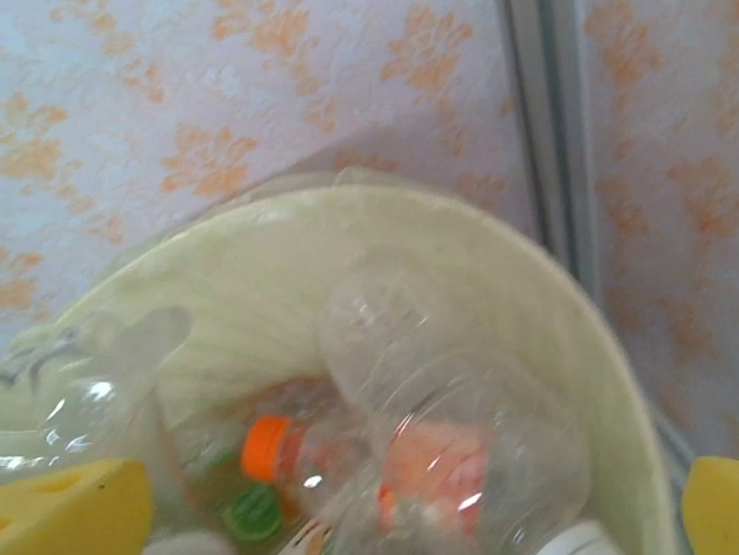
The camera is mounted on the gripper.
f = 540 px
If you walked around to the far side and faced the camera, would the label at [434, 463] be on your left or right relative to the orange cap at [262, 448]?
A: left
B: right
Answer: A
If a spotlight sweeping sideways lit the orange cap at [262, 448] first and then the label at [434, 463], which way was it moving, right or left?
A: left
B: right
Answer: B
